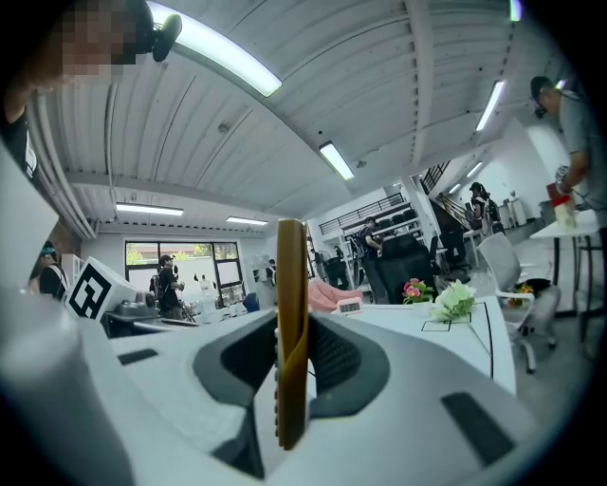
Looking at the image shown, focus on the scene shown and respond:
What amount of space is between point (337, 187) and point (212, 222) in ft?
11.581

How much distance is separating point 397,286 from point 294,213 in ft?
12.251

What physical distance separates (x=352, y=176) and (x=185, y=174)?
2.925 meters

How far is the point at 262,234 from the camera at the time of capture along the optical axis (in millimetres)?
5190

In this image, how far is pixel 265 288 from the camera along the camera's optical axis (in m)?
4.532

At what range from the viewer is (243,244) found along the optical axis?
483.0 centimetres

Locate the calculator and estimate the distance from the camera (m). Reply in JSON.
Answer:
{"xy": [292, 333], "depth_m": 0.076}

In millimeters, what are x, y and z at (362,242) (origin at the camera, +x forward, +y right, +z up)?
(2222, 1076, 4)

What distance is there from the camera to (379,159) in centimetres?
260.9

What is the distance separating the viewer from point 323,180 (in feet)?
9.822

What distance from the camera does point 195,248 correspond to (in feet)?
12.769

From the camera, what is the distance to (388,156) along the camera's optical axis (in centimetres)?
250.3

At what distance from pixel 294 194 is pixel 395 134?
244.0 cm

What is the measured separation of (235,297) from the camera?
4372 mm

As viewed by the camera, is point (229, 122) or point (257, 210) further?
point (257, 210)

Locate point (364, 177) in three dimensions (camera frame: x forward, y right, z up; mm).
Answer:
(3189, 1681, 1632)

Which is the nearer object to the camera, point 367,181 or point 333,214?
point 367,181

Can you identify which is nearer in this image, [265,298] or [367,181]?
[367,181]
